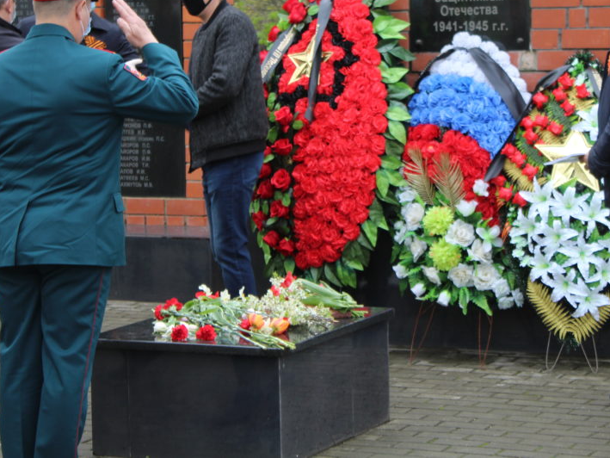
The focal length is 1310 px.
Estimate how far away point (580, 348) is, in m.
6.500
